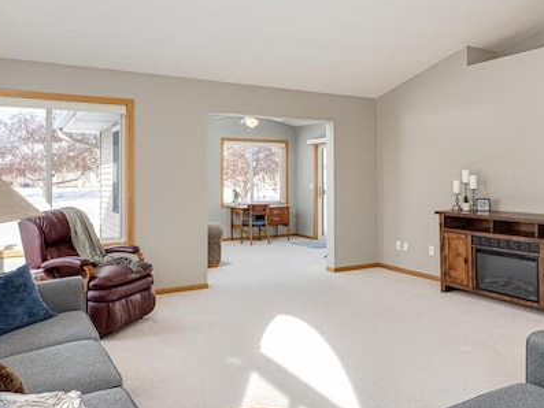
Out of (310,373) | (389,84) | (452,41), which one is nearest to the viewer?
(310,373)

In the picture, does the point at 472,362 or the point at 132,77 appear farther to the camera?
the point at 132,77

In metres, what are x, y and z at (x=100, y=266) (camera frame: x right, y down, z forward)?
(-1.43, 0.51, 4.02)

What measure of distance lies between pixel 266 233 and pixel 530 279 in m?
5.58

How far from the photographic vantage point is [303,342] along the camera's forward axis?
3659 millimetres

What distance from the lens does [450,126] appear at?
17.9ft

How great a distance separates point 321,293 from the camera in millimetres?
5171

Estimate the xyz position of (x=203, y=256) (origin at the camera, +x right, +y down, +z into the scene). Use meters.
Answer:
(-0.78, 0.59, 5.43)

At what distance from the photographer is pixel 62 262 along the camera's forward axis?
151 inches

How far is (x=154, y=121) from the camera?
507cm

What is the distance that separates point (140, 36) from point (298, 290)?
3.11 m

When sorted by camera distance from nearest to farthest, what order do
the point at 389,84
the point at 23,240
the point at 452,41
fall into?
the point at 23,240, the point at 452,41, the point at 389,84

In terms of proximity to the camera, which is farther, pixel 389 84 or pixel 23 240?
pixel 389 84

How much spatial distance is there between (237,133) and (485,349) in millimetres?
6821

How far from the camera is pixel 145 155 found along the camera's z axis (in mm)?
5026

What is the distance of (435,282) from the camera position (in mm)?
5654

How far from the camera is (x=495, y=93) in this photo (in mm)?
4937

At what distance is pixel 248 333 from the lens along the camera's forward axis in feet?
12.8

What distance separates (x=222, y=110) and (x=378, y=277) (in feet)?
9.34

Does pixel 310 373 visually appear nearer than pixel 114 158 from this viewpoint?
Yes

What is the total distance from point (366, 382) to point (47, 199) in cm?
373

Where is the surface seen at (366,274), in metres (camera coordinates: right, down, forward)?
(1.23, 0.91, 6.16)

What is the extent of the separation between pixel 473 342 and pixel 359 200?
10.1 ft
